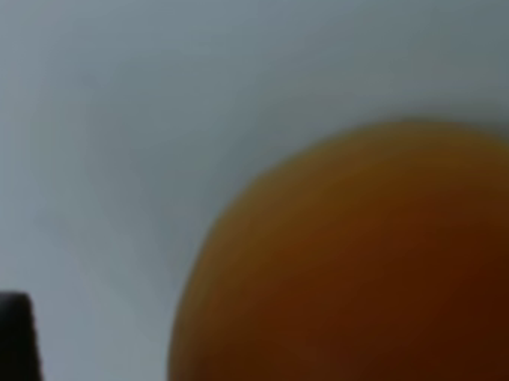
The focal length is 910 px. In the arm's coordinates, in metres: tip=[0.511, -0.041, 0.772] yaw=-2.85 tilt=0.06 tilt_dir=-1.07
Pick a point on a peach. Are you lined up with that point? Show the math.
Peach: at (411, 294)
Spot straight below the gripper: (375, 319)
Offset right in the image ≈ 0.005 m
Offset up in the image ≈ 0.002 m
Image right, in the arm's axes = (cos(yaw), sin(yaw)) = (cos(-2.85), sin(-2.85)) = (-0.958, -0.287)
Image up, in the arm's axes = (-sin(yaw), cos(yaw)) = (0.287, -0.958)
Move = offset right × image right + offset up × image up = 0.005 × (-0.958, -0.287) + 0.002 × (0.287, -0.958) = (-0.004, -0.003) m
Target = tip + move = (0.511, -0.041) + (-0.004, -0.003) = (0.507, -0.044) m
Length of the move = √((-0.004)² + (-0.003)²) = 0.005 m
Lined up (within 0.02 m)? 0.005 < 0.02, so yes
